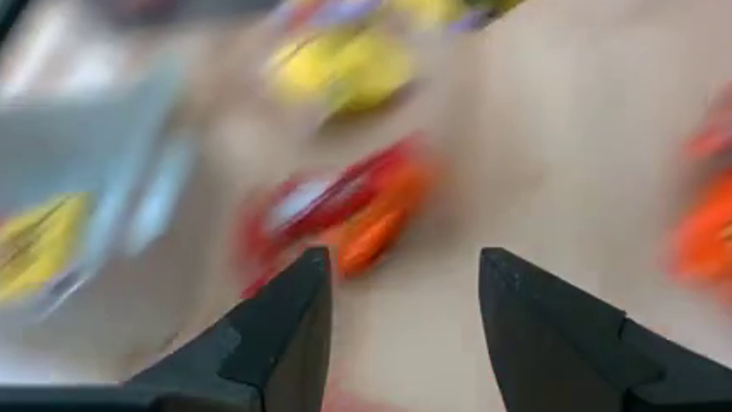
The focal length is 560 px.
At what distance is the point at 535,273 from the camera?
93 millimetres

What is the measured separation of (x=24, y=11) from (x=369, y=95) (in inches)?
14.76

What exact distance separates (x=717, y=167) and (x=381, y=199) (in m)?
0.144

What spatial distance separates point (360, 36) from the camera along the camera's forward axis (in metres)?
0.347

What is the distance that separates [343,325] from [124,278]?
9.9cm

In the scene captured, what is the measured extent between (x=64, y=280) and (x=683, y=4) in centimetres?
37.8

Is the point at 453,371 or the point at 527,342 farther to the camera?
the point at 453,371

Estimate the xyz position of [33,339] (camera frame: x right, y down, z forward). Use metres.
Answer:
(-0.181, 0.072, 0.301)

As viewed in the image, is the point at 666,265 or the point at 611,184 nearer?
the point at 666,265

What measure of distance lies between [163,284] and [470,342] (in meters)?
0.144

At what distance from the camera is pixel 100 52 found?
0.424m

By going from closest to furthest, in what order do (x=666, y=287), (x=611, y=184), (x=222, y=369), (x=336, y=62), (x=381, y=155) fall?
(x=222, y=369), (x=666, y=287), (x=611, y=184), (x=381, y=155), (x=336, y=62)

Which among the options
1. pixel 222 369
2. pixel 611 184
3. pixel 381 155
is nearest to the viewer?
pixel 222 369

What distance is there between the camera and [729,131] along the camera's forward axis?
231 millimetres

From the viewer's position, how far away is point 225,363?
0.063m

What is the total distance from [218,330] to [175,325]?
0.225 meters

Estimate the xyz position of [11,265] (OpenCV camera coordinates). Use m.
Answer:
(-0.206, 0.034, 0.319)

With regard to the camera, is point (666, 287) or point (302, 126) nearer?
point (666, 287)

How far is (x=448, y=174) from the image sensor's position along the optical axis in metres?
0.289

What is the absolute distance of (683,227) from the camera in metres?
0.237

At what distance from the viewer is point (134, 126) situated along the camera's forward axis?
1.058 ft

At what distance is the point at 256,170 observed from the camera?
0.324m

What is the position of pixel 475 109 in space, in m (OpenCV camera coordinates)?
(0.060, -0.054, 0.305)
